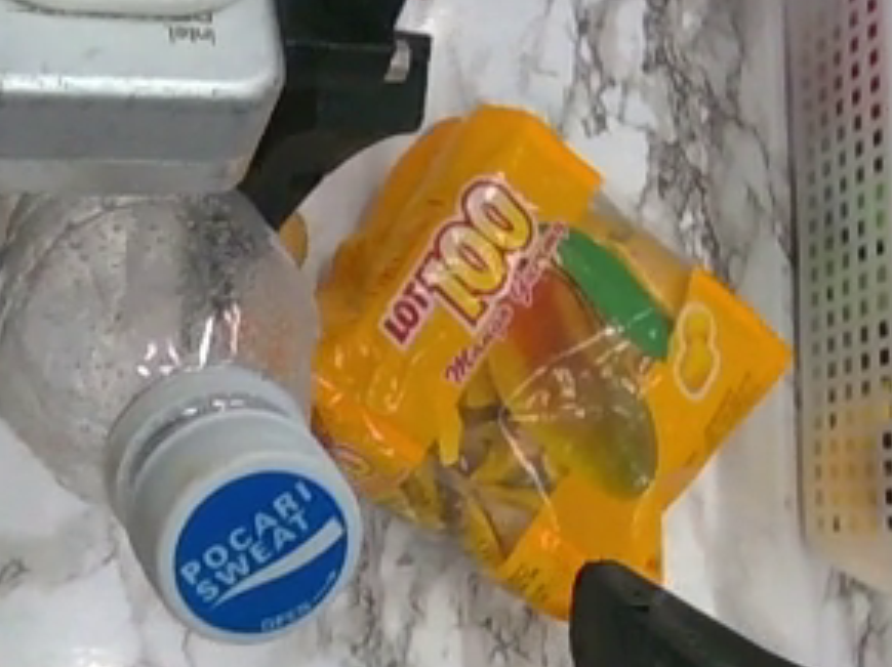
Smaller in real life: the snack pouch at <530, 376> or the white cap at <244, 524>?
white cap

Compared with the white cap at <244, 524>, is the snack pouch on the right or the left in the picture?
right

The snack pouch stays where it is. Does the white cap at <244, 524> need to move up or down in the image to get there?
up

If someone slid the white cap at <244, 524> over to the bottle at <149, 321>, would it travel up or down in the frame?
up

